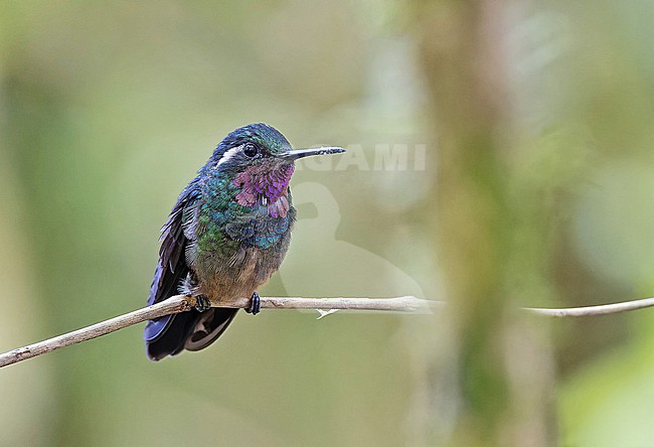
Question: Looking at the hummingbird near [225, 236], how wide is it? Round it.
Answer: Around 3 centimetres.

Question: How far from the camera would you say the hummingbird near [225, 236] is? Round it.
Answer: Around 32 centimetres.

